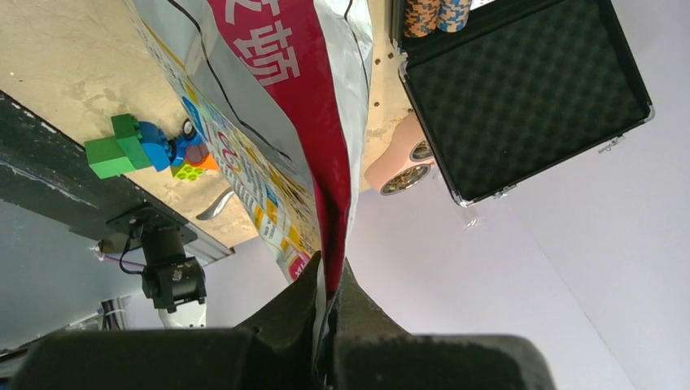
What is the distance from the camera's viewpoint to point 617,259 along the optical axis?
69.9 centimetres

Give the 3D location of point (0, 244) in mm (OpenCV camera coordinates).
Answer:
(-474, 62, 469)

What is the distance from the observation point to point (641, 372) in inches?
30.57

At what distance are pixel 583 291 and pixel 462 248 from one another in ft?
0.970

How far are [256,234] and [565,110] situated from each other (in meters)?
0.697

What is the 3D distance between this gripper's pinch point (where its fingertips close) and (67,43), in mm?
311

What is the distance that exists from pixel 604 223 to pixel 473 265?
1.003 feet

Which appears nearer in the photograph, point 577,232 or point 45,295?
point 45,295

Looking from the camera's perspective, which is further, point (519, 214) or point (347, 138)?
point (519, 214)

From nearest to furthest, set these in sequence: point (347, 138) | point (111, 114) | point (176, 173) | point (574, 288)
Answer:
point (347, 138)
point (111, 114)
point (176, 173)
point (574, 288)

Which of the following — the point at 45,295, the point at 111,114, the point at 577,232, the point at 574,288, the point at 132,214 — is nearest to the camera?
the point at 111,114

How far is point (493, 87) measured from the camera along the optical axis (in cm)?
46.7

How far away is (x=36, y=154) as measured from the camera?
371 mm

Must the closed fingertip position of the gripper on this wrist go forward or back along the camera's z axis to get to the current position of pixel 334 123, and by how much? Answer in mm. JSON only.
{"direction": "back", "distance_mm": 38}

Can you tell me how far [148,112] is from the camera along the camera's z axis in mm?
390

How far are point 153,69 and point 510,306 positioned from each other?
880mm

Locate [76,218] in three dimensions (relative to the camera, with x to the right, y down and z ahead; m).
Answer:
(-0.391, 0.029, 0.492)

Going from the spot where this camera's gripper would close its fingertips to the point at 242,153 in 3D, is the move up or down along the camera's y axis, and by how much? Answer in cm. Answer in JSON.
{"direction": "up", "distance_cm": 4.5}

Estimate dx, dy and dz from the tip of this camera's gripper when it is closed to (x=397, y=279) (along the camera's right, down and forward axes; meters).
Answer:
(0.126, 0.180, 0.732)

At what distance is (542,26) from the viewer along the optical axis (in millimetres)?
469

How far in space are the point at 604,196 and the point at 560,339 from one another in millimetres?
386

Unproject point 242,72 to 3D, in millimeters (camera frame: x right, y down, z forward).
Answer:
(-40, -46, 128)

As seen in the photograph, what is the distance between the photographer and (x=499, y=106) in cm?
46.8

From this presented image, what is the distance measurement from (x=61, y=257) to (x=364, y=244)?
61.4 cm

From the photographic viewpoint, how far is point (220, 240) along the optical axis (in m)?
0.815

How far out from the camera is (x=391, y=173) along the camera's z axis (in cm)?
77.5

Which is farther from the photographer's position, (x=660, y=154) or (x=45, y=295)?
(x=45, y=295)
